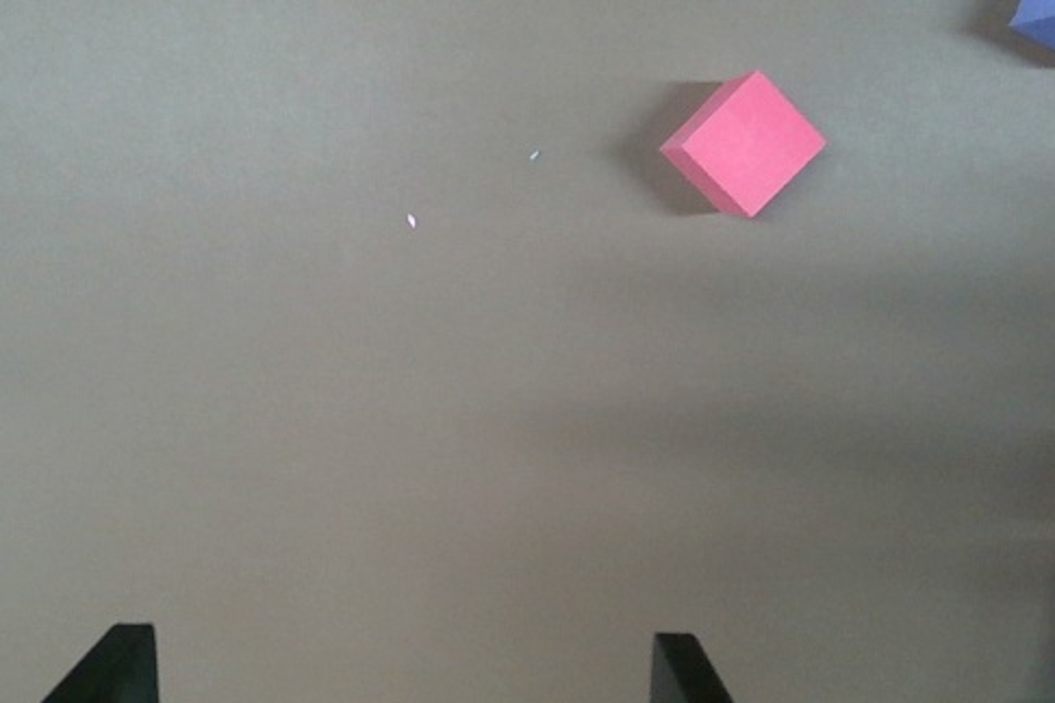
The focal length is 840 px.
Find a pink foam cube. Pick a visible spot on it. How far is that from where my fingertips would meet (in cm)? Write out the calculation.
Where the fingertips would meet: pixel (405, 674), depth ≈ 16.4 cm
Pink foam cube: pixel (743, 146), depth ≈ 48.6 cm
Ahead = object depth - fingertip depth = 48.6 - 16.4 = 32.2 cm
Right of the fingertips ≈ 17.6 cm
Down from the fingertips ≈ -18.4 cm
Distance = √(ahead² + right² + down²) = √(32.2² + 17.6² + (-18.4)²) = 41.1 cm
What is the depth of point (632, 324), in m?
0.57
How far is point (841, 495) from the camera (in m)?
0.59
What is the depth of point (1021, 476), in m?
0.59
